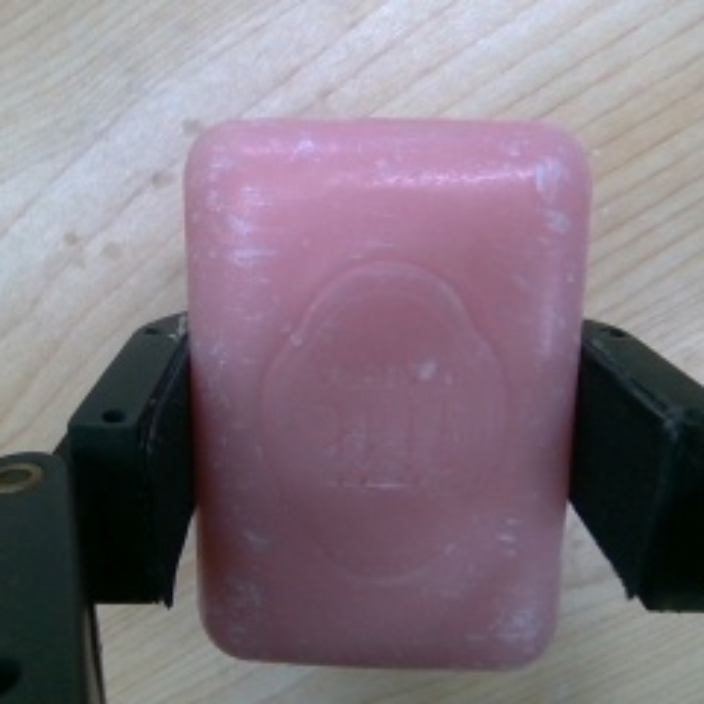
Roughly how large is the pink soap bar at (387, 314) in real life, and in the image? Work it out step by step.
Physical size ≈ 6.6 cm
Edges: (387, 121), (387, 664)
Apparent size = 664 - 121 = 543 px
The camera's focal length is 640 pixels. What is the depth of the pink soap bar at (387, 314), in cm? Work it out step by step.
Distance from the camera = focal length · physical size / apparent size = 640 · 6.6 / 543 = 7.8 cm
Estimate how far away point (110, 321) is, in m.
0.13
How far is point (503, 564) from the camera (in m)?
0.08
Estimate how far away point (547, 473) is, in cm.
7.6
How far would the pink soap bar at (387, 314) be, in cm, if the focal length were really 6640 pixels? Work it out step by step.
Distance from the camera = focal length · physical size / apparent size = 6640 · 6.6 / 543 = 80.7 cm
